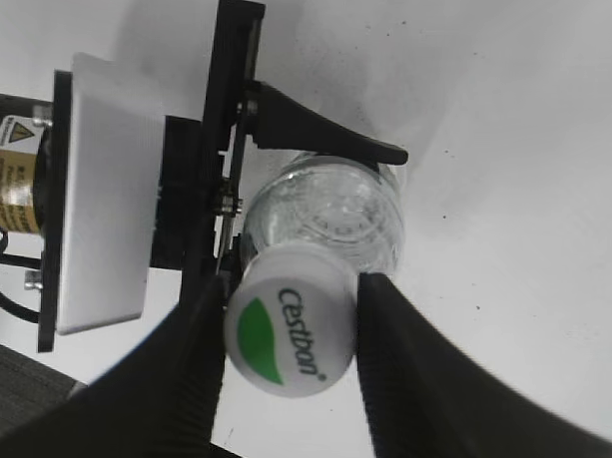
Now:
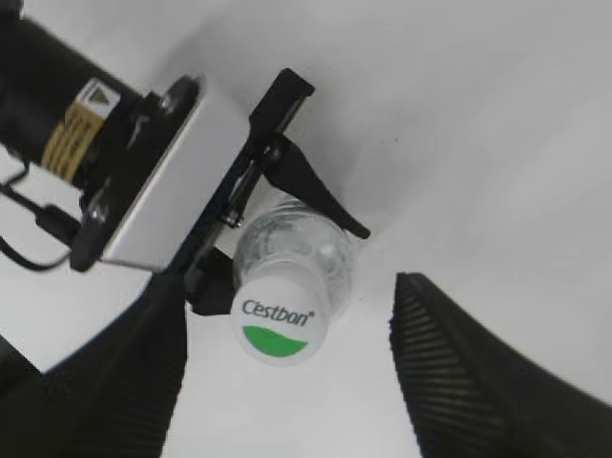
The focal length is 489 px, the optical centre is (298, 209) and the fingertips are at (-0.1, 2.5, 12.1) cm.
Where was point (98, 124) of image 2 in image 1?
[30, 162]
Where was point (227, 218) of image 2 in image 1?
[221, 208]
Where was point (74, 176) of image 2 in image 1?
[38, 226]
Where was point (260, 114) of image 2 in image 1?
[215, 65]
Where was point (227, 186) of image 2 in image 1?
[203, 170]
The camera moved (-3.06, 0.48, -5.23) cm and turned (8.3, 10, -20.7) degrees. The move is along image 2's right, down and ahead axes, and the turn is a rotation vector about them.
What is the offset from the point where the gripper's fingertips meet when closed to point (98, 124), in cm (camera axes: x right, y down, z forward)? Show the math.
Same point in image 1: (30, 162)
Lens distortion: small
Without the rotation = (30, 162) rotated by (-8.3, -10, 20.7) degrees = (-60, 113)
Disparity in x = -60 - 98 = -158 px
Pixels from centre = -60 - 298 = -358 px
Depth = (focal length · move right - pixels from centre · move ahead) / disparity = (489 · (-3.06) - (-358) · (-5.23)) / (-158) = (-1496.34 - 1872.34) / (-158) = -3368.68 / (-158) = 21.3 cm
Right of the camera = (x - centre x) · depth / focal length = (98 - 298) · 21.3 / 489 = -8.7 cm
Down from the camera = (y - centre y) · depth / focal length = (124 - 209) · 21.3 / 489 = -3.7 cm
Offset = (right, down, depth) - fingertips = (-8.7, -3.7, 21.3) - (-0.1, 2.5, 12.1) = (-8.6, -6.2, 9.2) cm
Between the fingers? no
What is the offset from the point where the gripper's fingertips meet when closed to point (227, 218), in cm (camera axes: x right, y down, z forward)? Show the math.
Same point in image 1: (221, 208)
Lens distortion: small
Without the rotation = (221, 208) rotated by (-8.3, -10, 20.7) degrees = (124, 235)
Disparity in x = 124 - 227 = -103 px
Pixels from centre = 124 - 298 = -174 px
Depth = (focal length · move right - pixels from centre · move ahead) / disparity = (489 · (-3.06) - (-174) · (-5.23)) / (-103) = (-1496.34 - 910.02) / (-103) = -2406.36 / (-103) = 23.4 cm
Right of the camera = (x - centre x) · depth / focal length = (227 - 298) · 23.4 / 489 = -3.4 cm
Down from the camera = (y - centre y) · depth / focal length = (218 - 209) · 23.4 / 489 = 0.4 cm
Offset = (right, down, depth) - fingertips = (-3.4, 0.4, 23.4) - (-0.1, 2.5, 12.1) = (-3.3, -2.1, 11.3) cm
Between the fingers? no
